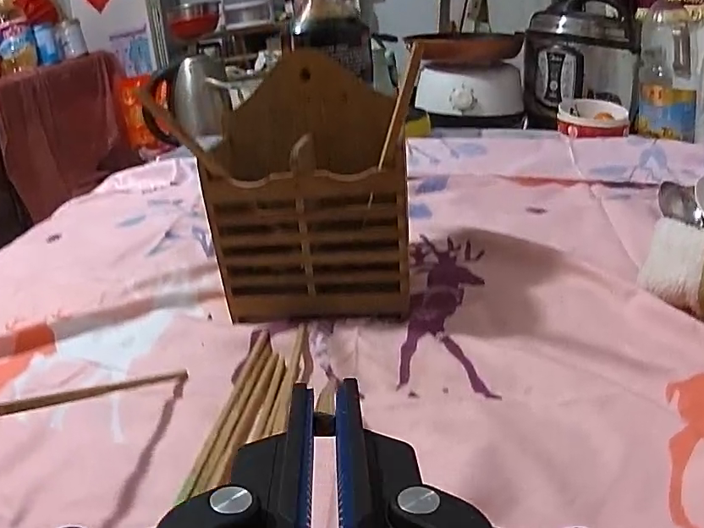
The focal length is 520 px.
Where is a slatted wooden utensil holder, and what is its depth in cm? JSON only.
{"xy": [305, 203], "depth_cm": 35.7}
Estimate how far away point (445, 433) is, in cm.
27.1
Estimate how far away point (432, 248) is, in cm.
47.1
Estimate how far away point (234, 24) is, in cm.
217.7
